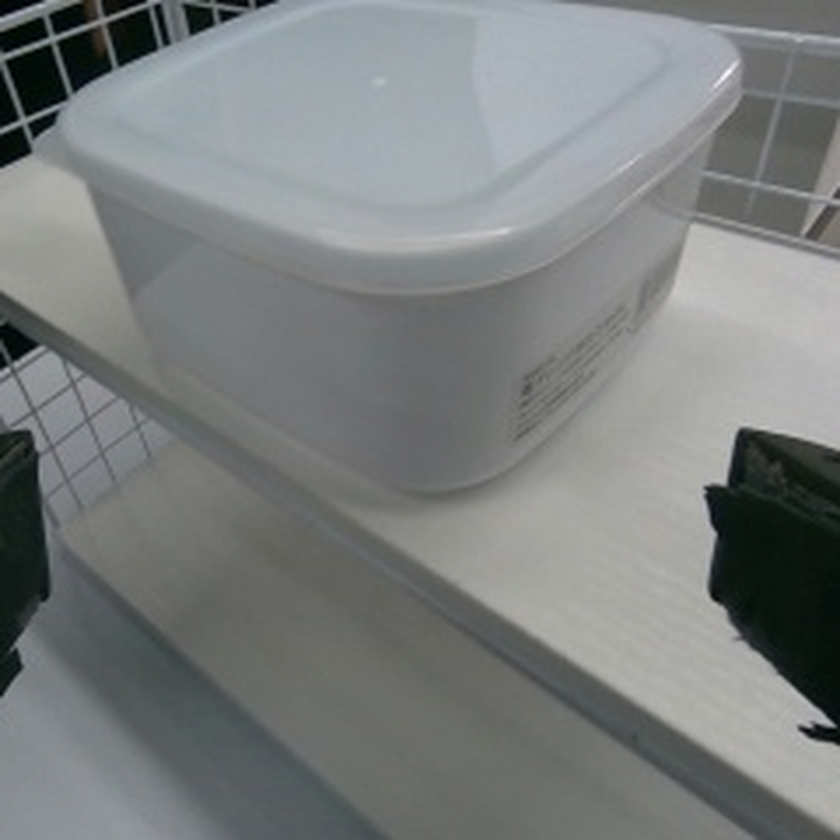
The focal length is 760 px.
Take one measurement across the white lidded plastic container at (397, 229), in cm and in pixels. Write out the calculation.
Physical size ≈ 13.5 cm
Edge pixels: (110, 246), (680, 246)
Size in pixels = 680 − 110 = 570 px
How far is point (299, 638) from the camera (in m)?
0.348
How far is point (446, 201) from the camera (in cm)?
12.6
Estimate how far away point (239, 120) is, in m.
0.163
